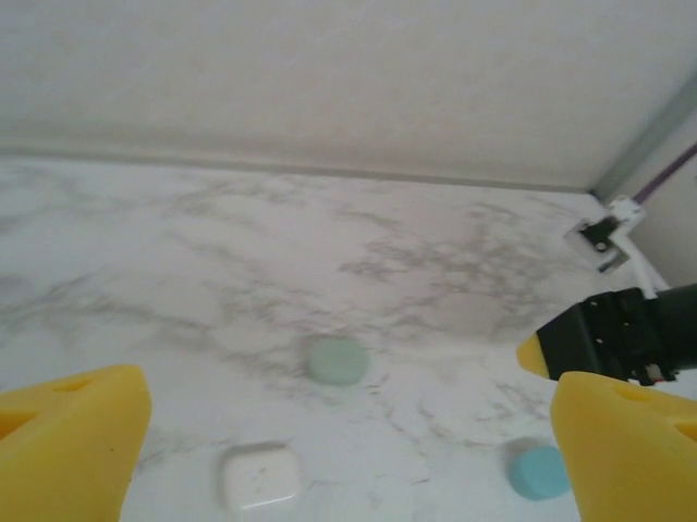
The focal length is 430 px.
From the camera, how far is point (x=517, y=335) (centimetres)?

51

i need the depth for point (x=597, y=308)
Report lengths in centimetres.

29

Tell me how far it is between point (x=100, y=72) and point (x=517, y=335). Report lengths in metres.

0.57

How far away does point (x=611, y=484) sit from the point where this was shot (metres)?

0.07

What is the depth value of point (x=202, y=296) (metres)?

0.43

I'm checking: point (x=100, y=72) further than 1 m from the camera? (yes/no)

no

